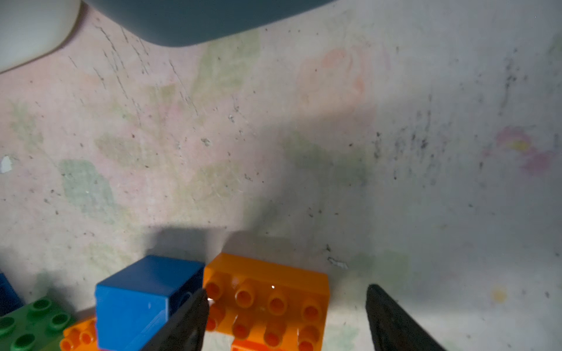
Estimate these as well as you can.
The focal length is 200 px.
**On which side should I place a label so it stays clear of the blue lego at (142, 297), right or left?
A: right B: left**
A

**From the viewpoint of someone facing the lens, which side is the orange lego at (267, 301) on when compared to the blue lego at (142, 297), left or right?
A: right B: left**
B

